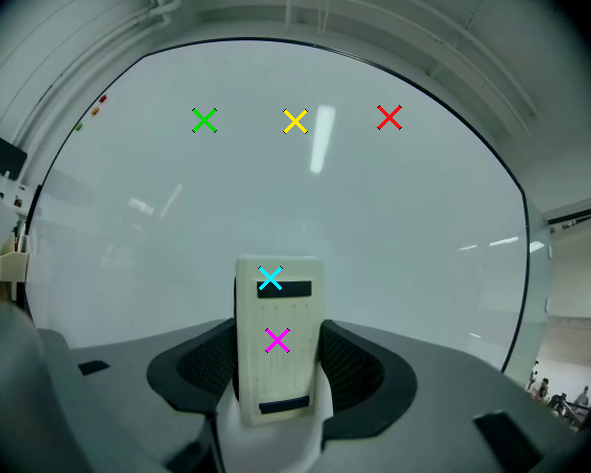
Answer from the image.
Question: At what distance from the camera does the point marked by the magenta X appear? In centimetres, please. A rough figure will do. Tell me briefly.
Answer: Somewhere near 8 cm.

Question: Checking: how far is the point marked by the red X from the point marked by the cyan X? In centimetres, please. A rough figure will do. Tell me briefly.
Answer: roughly 25 cm

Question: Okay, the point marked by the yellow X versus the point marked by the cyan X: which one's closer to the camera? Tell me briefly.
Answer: Going with the point marked by the cyan X.

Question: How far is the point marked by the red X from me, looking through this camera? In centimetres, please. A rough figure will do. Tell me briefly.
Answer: Roughly 17 cm from the viewpoint.

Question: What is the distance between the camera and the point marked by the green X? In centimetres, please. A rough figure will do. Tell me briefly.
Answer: 15 cm from the camera.

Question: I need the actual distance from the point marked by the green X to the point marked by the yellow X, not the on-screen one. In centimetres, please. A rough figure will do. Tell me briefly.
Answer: Just about 11 cm.

